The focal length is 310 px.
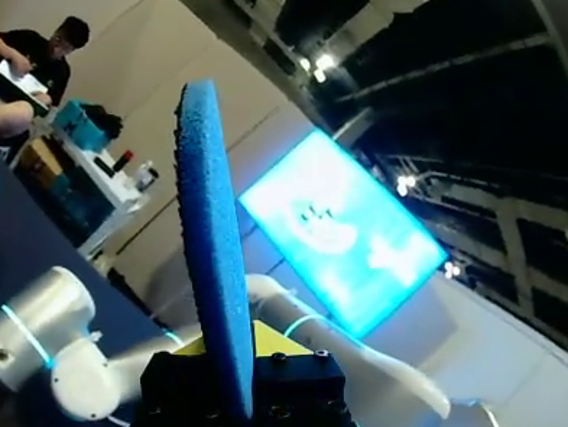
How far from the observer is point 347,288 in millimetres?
1474

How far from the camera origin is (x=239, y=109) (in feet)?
6.625

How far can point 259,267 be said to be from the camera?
6.786ft

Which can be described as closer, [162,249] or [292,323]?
[292,323]

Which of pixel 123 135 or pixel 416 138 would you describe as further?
pixel 416 138

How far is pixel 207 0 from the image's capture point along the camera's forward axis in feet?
17.212

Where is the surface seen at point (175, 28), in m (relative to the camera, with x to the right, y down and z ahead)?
(-0.804, -1.450, 1.960)

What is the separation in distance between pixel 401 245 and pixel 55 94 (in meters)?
2.101

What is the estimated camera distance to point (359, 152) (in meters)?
6.261

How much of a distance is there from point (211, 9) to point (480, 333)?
7.040 metres

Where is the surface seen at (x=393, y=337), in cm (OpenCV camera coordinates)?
(92.2, 100.8, 225.3)

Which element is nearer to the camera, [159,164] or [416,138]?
[159,164]

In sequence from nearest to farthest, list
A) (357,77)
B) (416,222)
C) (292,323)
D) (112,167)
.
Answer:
(292,323) < (416,222) < (112,167) < (357,77)

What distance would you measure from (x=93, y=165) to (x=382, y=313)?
1707 millimetres

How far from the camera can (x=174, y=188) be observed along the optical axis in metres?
2.015

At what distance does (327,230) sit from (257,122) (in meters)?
0.917

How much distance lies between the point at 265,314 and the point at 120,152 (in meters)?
1.924

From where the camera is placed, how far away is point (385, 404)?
25.5 centimetres

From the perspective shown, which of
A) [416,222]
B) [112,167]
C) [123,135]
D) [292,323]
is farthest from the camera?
[123,135]

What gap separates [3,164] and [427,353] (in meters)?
2.940

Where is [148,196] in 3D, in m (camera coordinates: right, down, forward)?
(-0.897, -0.113, 1.886)

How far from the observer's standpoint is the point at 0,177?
0.601 metres

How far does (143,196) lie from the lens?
180.9cm
